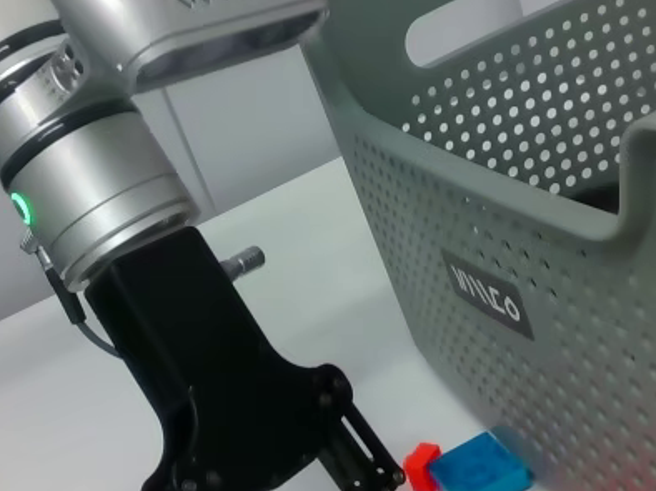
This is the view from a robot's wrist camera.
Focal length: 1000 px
What distance is the spot at (585, 267) from the camera at? Round it.
~29 cm

What depth does the camera see the spot at (139, 215) at? Round it.
~36 cm

how far is it the spot at (139, 215) to the spot at (455, 30)
Round it.
~57 cm

Compute the norm of the vector from the spot at (50, 431) to the spot at (60, 202). Round it.
~28 cm

does the camera sit more than 100 cm from the spot at (97, 353)
True or false?
False

Which is closer to where the photo was taken from, the spot at (50, 431) or the spot at (60, 202)?
The spot at (60, 202)

Compute the depth of the spot at (57, 213) in camera coordinates. Round it.
~36 cm

